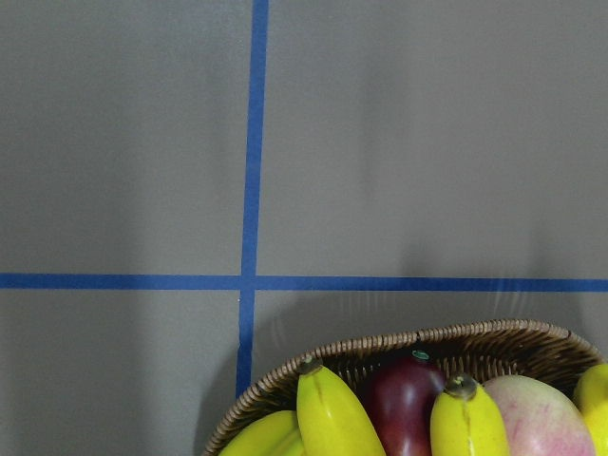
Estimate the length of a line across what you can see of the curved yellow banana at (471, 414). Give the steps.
Real span: about 3.2 cm
Edges: (431, 414), (500, 414)
Span in the image = 500 - 431 = 69 px
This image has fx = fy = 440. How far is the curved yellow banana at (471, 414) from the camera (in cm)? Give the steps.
Depth = focal length * real span / span in the image = 440 * 3.2 / 69 = 20.4 cm
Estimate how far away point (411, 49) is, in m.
0.30
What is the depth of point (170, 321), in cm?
29.5
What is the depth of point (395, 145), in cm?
30.4
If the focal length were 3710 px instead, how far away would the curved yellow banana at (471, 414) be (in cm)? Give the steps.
Depth = focal length * real span / span in the image = 3710 * 3.2 / 69 = 172.1 cm
